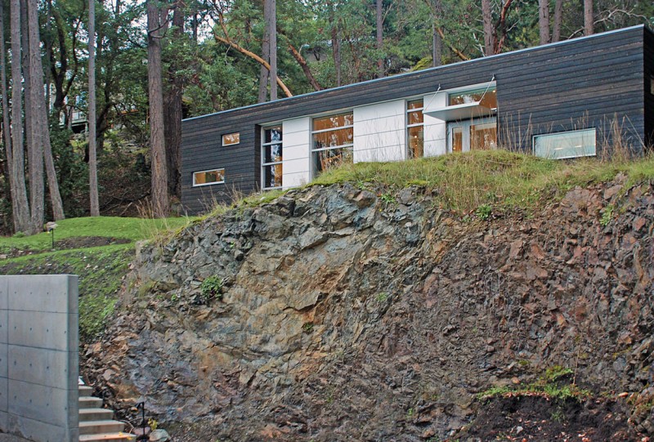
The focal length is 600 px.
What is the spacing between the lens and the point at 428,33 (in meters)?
27.1

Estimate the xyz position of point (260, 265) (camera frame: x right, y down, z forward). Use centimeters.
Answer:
(-106, 70, 960)

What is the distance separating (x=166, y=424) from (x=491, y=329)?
16.4 ft

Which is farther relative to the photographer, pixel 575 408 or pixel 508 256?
pixel 508 256

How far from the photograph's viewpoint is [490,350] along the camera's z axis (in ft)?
24.1

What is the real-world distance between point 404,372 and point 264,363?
223 cm

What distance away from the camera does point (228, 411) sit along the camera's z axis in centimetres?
873

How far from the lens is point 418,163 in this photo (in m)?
9.69

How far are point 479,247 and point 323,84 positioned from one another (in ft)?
68.9

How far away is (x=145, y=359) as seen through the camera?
383 inches

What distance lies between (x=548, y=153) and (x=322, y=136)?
5.93 m

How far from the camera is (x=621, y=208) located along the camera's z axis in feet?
23.4

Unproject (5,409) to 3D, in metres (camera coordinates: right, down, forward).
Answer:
(-4.81, 2.83, 9.01)

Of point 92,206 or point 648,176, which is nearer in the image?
point 648,176

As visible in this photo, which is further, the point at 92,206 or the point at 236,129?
the point at 92,206

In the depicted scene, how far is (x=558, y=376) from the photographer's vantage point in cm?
679

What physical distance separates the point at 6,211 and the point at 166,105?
748 centimetres

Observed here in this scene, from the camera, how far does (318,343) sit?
866 centimetres

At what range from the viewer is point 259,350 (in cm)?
904

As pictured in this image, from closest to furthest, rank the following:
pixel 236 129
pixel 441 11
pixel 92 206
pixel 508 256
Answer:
pixel 508 256, pixel 236 129, pixel 92 206, pixel 441 11

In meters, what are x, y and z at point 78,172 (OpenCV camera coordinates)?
(-10.28, -2.00, 24.94)

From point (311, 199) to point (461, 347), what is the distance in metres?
3.43

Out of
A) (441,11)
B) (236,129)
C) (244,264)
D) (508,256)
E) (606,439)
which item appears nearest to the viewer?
(606,439)
